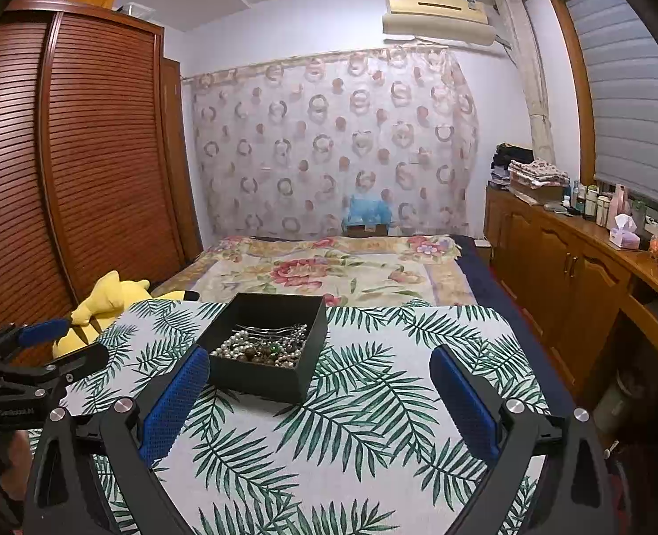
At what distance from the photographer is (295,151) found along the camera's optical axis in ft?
6.536

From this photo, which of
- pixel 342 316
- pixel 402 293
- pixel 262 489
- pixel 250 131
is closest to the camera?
pixel 262 489

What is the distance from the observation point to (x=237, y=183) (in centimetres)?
214.5

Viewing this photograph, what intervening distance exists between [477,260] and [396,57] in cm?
161.6

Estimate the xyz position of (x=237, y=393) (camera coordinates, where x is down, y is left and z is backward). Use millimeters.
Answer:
(145, 104, -277)

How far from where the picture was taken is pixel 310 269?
49.15 inches

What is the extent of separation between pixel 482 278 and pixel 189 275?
1306 mm

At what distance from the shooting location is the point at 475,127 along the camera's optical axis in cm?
168.8

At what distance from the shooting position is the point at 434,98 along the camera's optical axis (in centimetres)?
166.2

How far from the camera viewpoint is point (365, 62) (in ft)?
5.351

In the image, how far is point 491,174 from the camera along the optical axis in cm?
182.8

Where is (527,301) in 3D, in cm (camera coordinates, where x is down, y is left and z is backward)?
(20.0, -122.0, -134.7)

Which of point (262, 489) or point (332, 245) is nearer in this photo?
point (262, 489)

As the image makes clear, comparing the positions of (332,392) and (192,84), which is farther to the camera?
(192,84)

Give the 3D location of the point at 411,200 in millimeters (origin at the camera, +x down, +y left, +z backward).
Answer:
(-525, -644, -2021)

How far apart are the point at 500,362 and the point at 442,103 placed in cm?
204.9

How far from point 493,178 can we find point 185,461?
2.351 meters

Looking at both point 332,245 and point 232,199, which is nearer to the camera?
point 332,245

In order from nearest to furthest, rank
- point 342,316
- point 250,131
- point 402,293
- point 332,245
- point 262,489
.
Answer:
point 262,489 < point 342,316 < point 402,293 < point 332,245 < point 250,131

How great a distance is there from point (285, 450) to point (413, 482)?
0.394 feet

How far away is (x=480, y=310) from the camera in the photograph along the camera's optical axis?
1.225ft

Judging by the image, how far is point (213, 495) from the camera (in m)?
0.161

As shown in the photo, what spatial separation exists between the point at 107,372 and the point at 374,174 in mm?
2054
